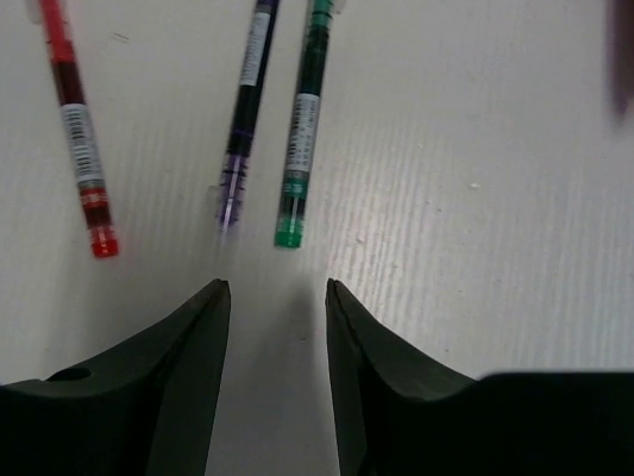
The 3D distance between the point at (140, 255) and the point at (314, 464) comes to 103 mm.
The distance separating the point at (25, 189) and the point at (506, 82) is roughly 197 mm.
The direct distance between the point at (190, 51) and the point at (344, 338) works out to 141 mm.
